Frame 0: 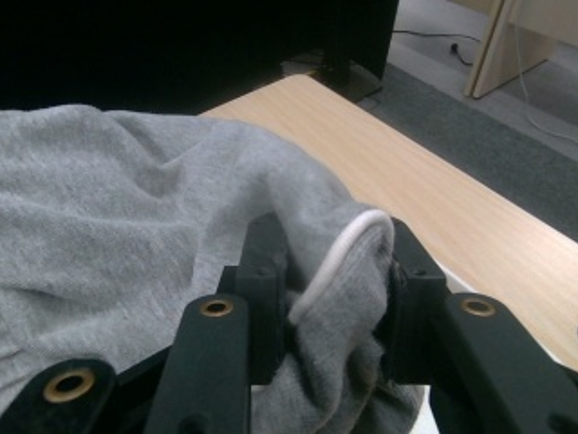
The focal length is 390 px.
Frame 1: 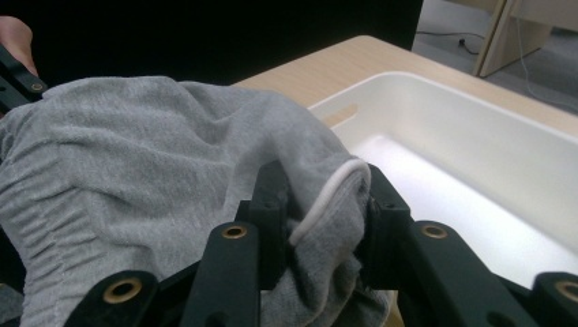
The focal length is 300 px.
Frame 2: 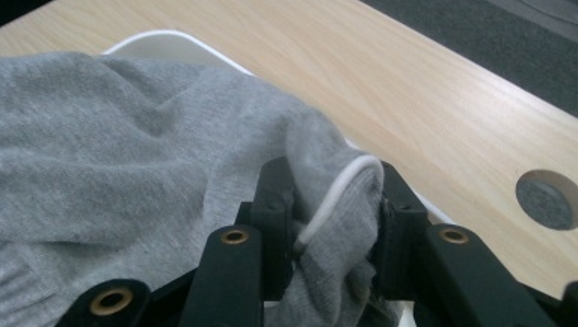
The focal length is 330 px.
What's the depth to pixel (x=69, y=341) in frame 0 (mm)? Its depth is about 100 mm.
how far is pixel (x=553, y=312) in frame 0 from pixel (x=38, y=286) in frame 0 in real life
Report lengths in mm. Straight line: 414 mm.
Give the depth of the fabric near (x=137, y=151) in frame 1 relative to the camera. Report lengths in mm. About 109 mm.
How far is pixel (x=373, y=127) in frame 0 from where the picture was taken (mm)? The camera is 553 mm from pixel (x=373, y=127) in frame 0.
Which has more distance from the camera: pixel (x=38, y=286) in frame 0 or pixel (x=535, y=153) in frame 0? Pixel (x=535, y=153) in frame 0 is deeper.
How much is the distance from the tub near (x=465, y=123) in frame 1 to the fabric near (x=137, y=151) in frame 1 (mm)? ~331 mm
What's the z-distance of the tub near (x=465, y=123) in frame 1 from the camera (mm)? 322 mm from the camera.
